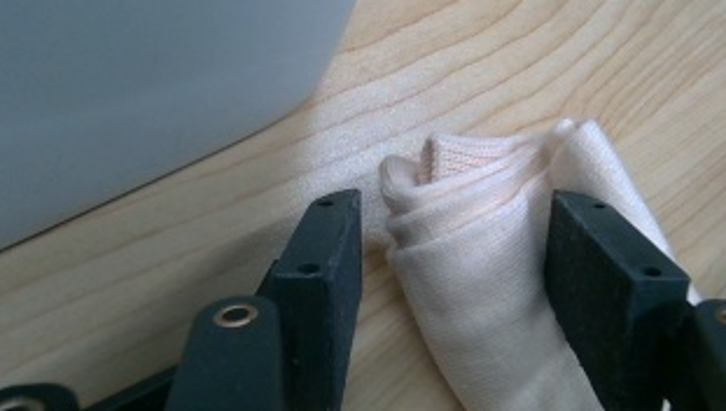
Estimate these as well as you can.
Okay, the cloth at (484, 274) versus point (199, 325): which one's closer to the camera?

The closer one is point (199, 325).

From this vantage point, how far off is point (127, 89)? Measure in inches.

It's about 3.2 in away.

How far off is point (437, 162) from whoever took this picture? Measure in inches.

Point (437, 162) sits about 4.0 in away.

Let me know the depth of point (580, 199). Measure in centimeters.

8.9 cm or so.

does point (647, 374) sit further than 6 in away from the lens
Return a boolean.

false

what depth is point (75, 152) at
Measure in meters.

Roughly 0.086 m from the viewpoint.

